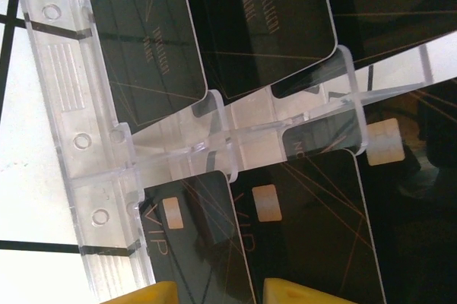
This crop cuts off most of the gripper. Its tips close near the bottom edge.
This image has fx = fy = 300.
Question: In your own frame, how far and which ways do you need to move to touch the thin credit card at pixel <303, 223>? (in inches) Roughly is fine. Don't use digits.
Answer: Right: one inch, up: one inch, back: zero inches

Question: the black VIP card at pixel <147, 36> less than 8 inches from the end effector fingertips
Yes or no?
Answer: Yes

